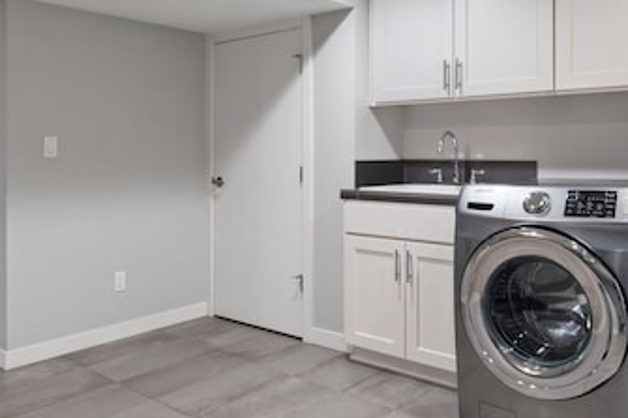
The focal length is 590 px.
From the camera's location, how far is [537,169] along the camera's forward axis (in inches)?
122

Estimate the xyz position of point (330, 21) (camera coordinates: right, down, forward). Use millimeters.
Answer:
(98, -1099, 3356)

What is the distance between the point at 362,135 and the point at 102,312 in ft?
6.22

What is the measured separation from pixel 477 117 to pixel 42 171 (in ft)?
8.04

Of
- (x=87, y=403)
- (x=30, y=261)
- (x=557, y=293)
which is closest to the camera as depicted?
(x=557, y=293)

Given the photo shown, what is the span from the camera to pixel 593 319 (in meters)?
2.08

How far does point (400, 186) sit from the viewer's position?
3395 mm

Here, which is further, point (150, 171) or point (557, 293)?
point (150, 171)

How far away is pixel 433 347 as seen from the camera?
2886mm

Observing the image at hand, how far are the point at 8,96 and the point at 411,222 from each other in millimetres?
2214

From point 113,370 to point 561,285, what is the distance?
2260mm

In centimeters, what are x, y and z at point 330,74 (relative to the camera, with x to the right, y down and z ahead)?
(10, -80, 339)

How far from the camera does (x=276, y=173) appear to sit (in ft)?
12.3

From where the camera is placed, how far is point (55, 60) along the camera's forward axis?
3.27 m

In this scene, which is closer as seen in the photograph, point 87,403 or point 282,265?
point 87,403

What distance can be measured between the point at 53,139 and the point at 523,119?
260cm

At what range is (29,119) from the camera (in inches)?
125

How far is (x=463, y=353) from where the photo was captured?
2.43m

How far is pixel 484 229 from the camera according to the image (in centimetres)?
232

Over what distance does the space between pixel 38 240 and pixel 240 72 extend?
162cm

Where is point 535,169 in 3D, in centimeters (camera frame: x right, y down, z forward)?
(116, -21, 309)

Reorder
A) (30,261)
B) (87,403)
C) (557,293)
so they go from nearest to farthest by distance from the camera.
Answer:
(557,293), (87,403), (30,261)

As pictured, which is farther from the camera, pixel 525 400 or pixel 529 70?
pixel 529 70
